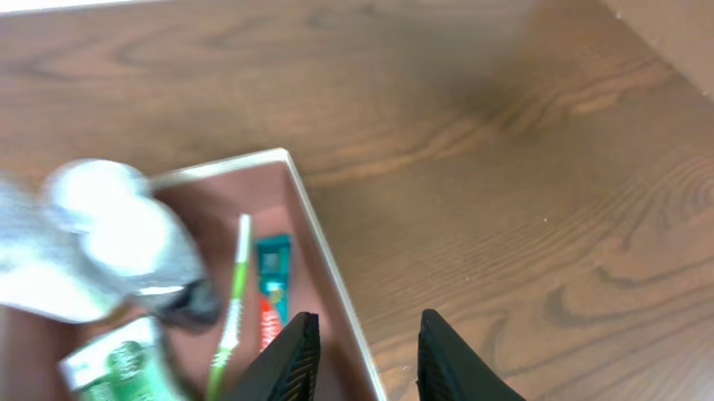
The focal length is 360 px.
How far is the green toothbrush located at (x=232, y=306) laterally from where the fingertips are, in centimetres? left 10.6
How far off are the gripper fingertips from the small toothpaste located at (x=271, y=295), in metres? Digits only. 0.223
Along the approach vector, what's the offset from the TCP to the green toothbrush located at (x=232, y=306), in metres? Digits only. 0.161
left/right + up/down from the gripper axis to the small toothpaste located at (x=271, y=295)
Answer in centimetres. left 7.3 / down 13.1
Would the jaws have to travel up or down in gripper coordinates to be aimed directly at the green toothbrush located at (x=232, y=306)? down
